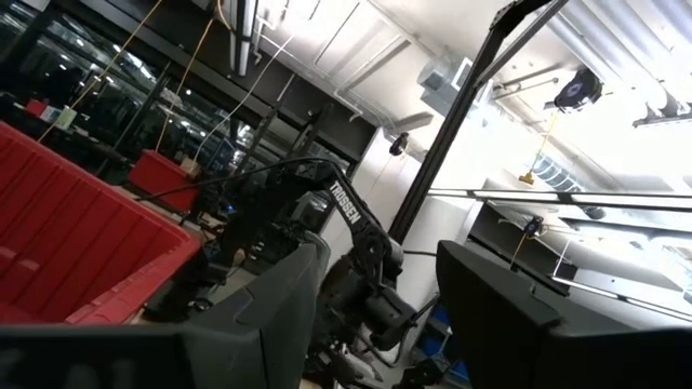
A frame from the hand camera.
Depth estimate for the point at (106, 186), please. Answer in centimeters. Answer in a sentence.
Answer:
The camera is separated from the point at (106, 186) by 50 centimeters.
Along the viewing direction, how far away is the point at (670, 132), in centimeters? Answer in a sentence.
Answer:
From the lens, the point at (670, 132) is about 229 centimeters away.
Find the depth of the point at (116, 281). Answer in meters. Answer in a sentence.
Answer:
The camera sees the point at (116, 281) at a depth of 0.49 meters.
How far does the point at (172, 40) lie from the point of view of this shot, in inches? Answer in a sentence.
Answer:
The range from the camera to the point at (172, 40) is 184 inches.
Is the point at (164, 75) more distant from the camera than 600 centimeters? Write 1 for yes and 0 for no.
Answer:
0
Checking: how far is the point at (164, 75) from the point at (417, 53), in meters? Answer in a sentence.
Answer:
Measured in 3D, the distance from the point at (164, 75) to the point at (417, 53) is 3.36 meters.
